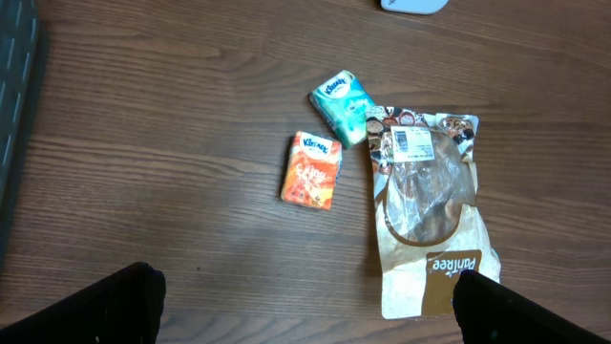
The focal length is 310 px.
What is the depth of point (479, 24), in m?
0.43
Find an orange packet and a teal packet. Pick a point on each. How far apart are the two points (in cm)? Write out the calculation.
Orange packet: at (315, 161), depth ≈ 31.9 cm
Teal packet: at (340, 99), depth ≈ 33.8 cm
Gap in the image plane ≈ 7.3 cm
Depth gap = 33.8 - 31.9 = 1.9 cm
Straight-line distance = √(gap in the image plane² + depth gap²) = √(7.3² + 1.9²) = 7.5 cm
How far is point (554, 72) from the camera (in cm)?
45.3
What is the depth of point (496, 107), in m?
0.42
